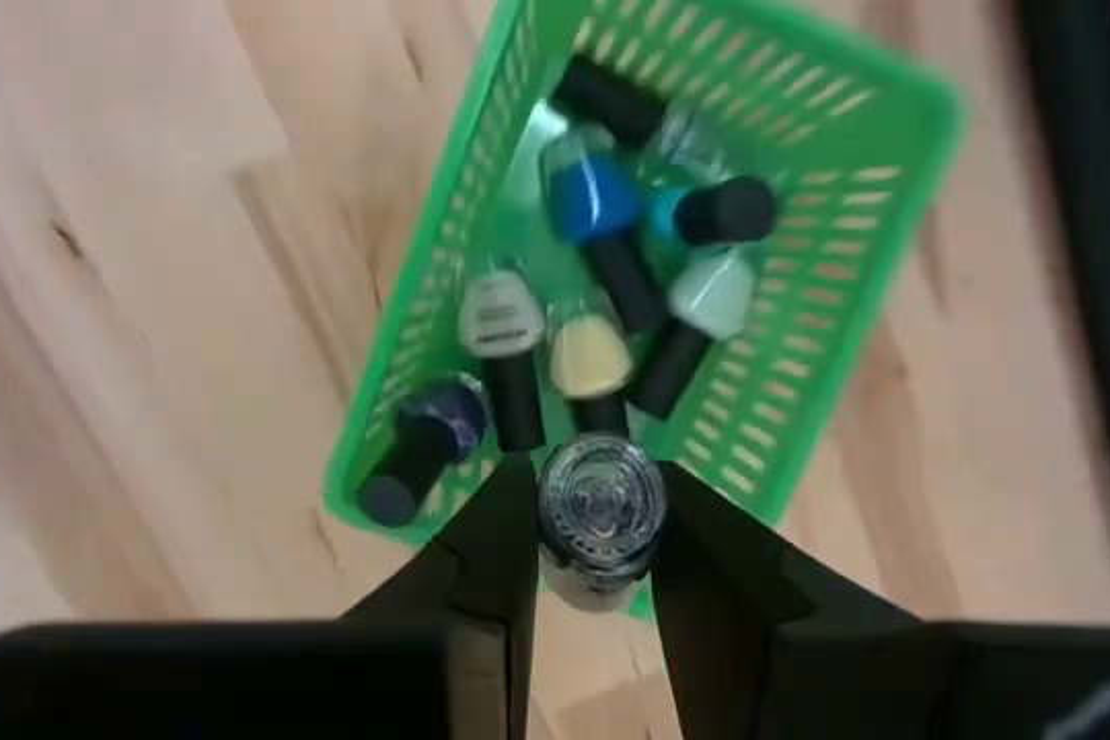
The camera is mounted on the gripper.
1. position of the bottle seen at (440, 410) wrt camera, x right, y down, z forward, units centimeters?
-2.5, 1.1, 18.8
